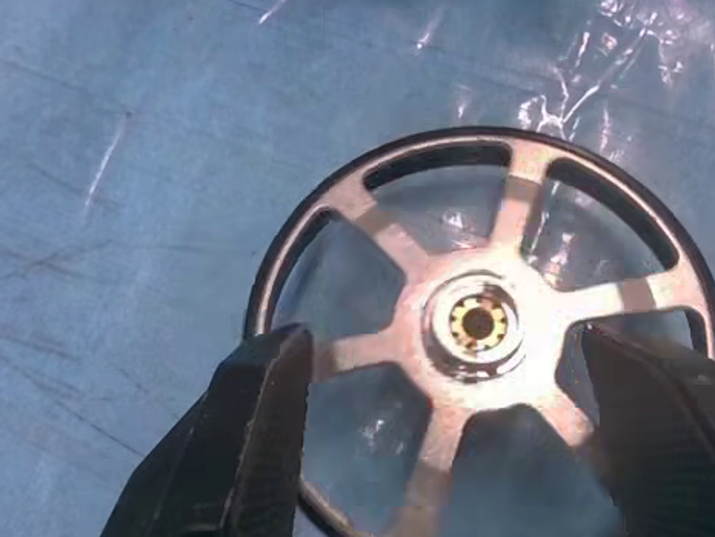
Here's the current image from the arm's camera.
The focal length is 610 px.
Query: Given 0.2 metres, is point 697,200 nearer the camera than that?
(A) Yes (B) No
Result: A
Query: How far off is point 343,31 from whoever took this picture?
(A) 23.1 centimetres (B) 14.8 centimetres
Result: B
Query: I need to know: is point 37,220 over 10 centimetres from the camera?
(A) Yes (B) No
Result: A
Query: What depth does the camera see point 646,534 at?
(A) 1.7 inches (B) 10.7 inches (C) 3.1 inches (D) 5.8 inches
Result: C
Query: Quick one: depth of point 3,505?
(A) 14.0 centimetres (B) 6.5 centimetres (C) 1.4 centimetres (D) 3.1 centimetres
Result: A
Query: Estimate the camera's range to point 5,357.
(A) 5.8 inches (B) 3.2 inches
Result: A
